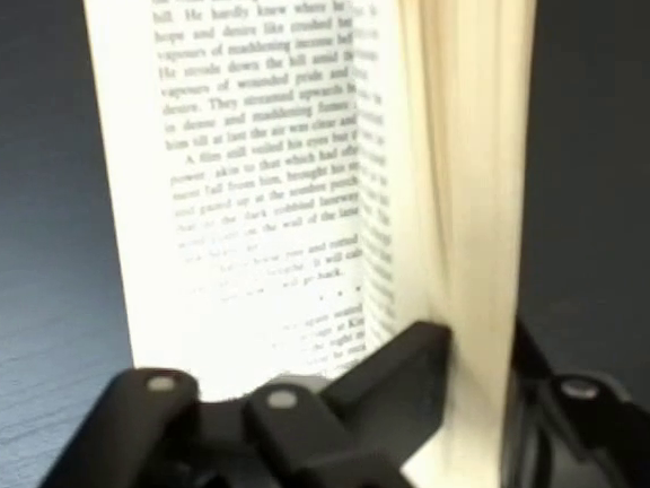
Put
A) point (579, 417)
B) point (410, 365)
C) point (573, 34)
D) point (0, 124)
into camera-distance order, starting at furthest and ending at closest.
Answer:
point (573, 34) → point (0, 124) → point (410, 365) → point (579, 417)

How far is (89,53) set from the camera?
11.52 inches

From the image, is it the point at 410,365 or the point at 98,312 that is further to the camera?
the point at 98,312

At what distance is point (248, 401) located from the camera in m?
0.122

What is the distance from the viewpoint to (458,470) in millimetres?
99

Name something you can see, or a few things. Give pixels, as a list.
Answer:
- page block (476, 146)

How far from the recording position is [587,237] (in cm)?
31.9

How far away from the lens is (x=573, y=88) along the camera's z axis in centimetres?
31.6

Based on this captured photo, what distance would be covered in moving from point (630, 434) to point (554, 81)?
22.4 cm

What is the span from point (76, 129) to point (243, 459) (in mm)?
213

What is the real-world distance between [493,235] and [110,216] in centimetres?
18.3

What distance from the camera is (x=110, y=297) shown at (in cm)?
29.7

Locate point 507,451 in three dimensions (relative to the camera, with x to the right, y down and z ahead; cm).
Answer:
(3.1, 3.6, 14.3)

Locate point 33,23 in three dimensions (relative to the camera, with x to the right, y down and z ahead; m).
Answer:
(-0.102, -0.077, 0.290)

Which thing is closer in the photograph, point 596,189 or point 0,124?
point 0,124

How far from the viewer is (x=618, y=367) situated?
0.322 m

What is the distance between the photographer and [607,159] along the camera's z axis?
1.047ft

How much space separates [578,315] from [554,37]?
0.344 ft
